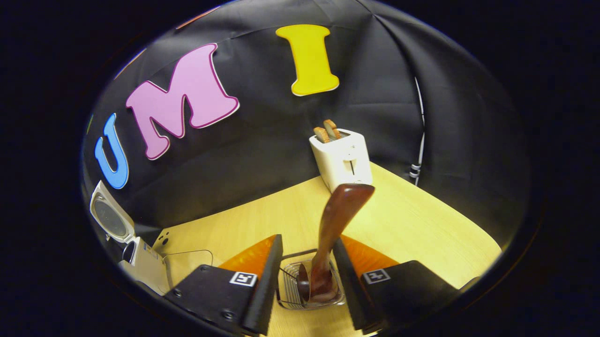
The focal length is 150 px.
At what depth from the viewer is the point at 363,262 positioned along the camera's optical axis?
81mm

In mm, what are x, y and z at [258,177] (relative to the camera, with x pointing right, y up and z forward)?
(-139, -17, 483)

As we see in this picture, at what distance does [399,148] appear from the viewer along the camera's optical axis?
473 mm

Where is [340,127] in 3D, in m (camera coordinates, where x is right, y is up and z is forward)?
(0.133, 0.176, 0.476)

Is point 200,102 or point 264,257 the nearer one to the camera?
point 264,257

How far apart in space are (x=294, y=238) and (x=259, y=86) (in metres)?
0.44

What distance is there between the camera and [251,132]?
39.4cm

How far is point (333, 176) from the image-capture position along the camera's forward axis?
0.34 m

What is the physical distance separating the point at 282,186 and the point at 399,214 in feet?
1.27

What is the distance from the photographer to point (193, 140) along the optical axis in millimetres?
339

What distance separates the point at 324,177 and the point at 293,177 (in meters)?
0.13

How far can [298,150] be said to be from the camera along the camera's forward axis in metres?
0.47

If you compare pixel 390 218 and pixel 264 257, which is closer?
pixel 264 257

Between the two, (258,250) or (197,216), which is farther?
(197,216)

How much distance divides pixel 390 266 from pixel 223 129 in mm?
450

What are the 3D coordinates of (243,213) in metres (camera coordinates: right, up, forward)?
(-0.197, -0.156, 0.466)

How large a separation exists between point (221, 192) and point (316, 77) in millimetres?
524

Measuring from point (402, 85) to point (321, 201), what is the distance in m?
0.52

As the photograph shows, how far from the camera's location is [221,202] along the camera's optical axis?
0.49m

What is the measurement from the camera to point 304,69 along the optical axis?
1.077 feet

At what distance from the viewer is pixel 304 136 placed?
455 mm

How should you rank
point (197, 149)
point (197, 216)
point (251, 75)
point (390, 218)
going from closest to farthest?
point (390, 218) < point (251, 75) < point (197, 149) < point (197, 216)

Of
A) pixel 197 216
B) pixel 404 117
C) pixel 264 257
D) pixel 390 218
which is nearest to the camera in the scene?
pixel 264 257
